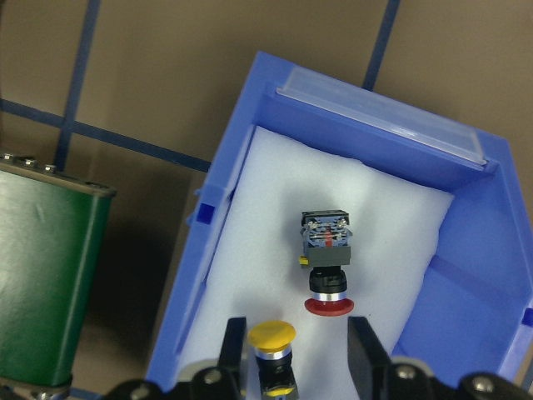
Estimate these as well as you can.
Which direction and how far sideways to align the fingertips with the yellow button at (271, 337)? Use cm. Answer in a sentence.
Measured left/right from the fingertips, the yellow button at (271, 337) sits 1.0 cm left.
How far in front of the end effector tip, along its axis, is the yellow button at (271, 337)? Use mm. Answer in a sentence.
Looking down the gripper's axis, the fingertips are behind the yellow button at (271, 337) by 135 mm.
